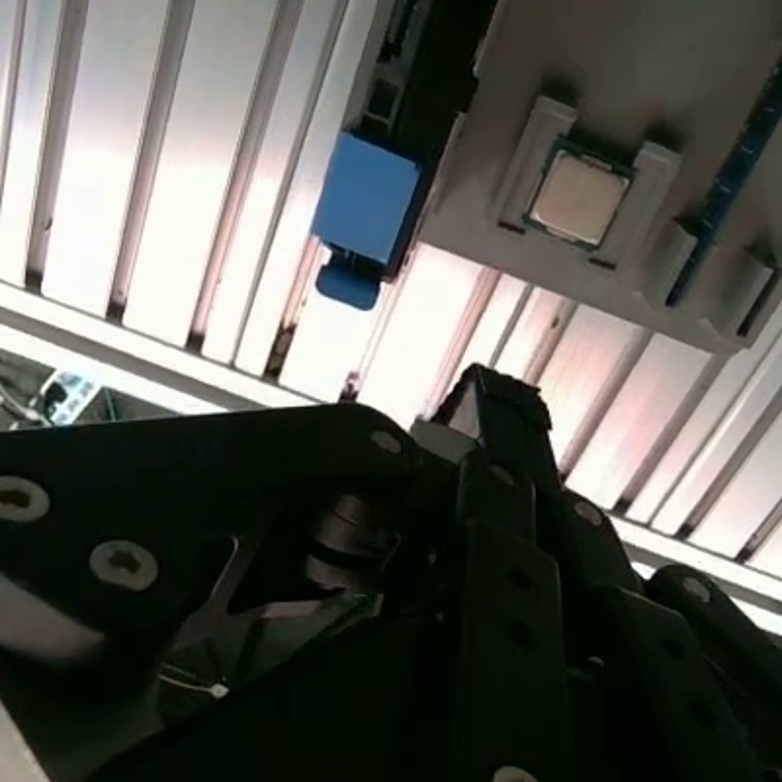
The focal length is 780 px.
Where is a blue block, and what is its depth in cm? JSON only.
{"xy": [372, 184], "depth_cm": 18.7}
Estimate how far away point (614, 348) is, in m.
0.380
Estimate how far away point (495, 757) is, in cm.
6.8
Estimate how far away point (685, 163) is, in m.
0.325
